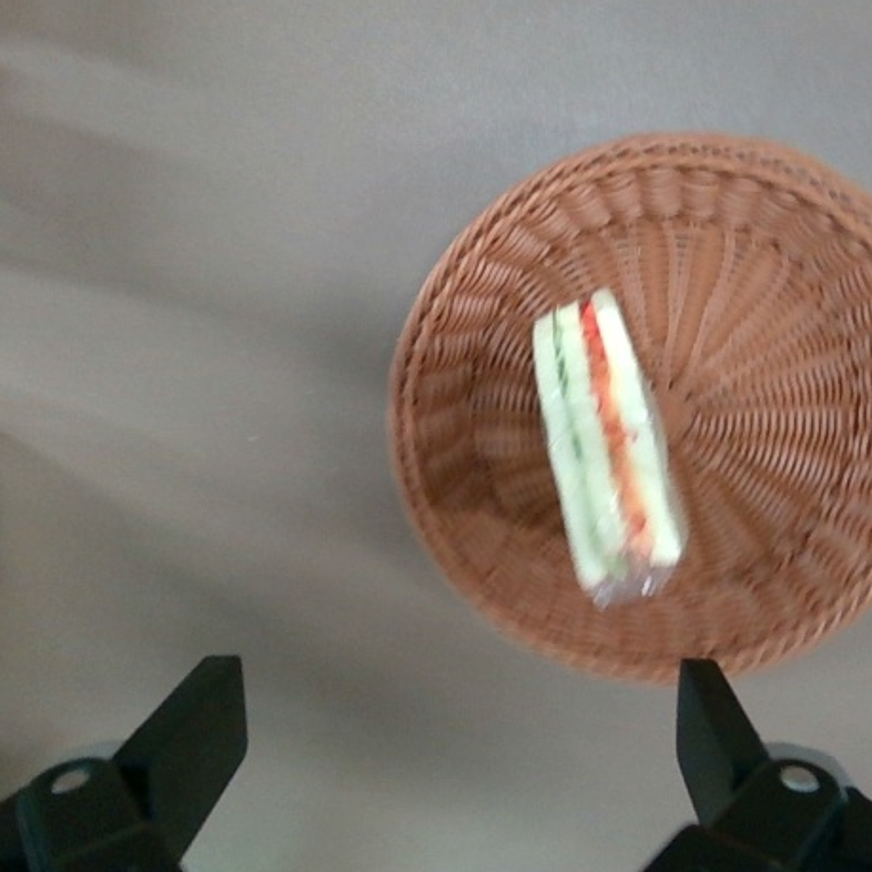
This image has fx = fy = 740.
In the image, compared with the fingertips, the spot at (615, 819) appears lower.
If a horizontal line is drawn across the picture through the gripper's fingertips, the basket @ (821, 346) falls above it.
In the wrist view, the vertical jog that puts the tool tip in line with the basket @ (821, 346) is 5.8cm up.
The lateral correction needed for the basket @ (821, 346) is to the right.
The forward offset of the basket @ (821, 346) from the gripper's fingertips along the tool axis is 25.2cm.
